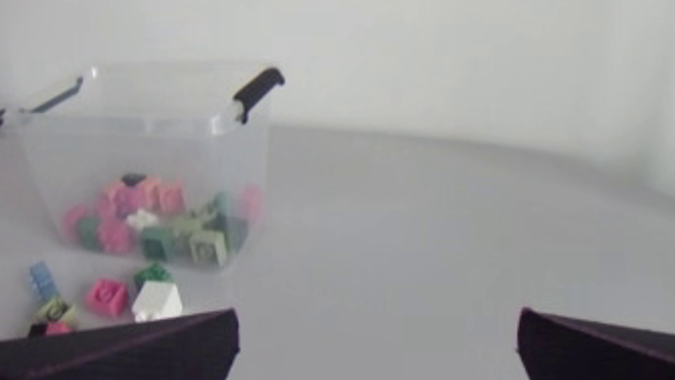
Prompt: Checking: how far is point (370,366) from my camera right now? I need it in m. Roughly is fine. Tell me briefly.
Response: Estimated at 0.36 metres.

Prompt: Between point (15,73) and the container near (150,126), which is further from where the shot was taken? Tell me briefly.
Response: I'd go with point (15,73).

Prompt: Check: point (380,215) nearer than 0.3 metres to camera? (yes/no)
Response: no

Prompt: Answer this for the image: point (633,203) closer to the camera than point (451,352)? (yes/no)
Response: no

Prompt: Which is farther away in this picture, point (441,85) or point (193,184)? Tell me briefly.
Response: My answer is point (441,85).

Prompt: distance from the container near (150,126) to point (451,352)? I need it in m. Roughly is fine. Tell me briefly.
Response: Around 0.32 metres, point to point.

